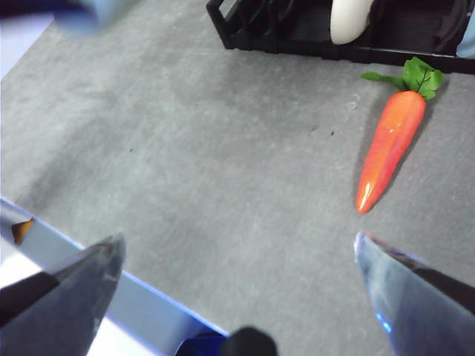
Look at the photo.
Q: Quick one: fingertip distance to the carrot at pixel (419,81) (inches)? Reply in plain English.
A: The separation between the fingertips and the carrot at pixel (419,81) measures 13.1 in.
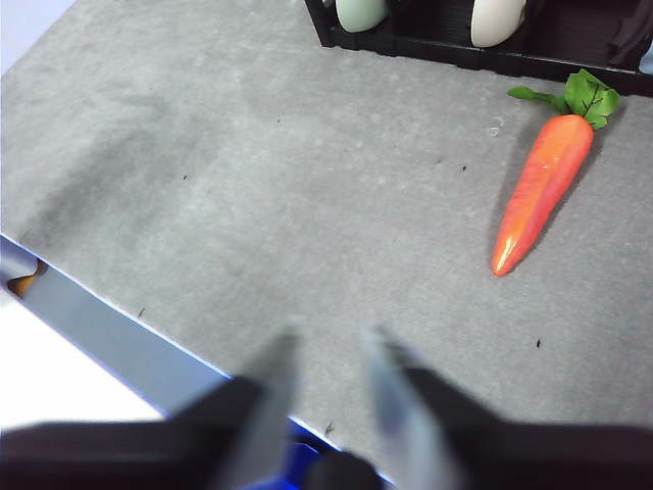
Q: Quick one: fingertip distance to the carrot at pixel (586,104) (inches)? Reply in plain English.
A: The separation between the fingertips and the carrot at pixel (586,104) measures 13.6 in.
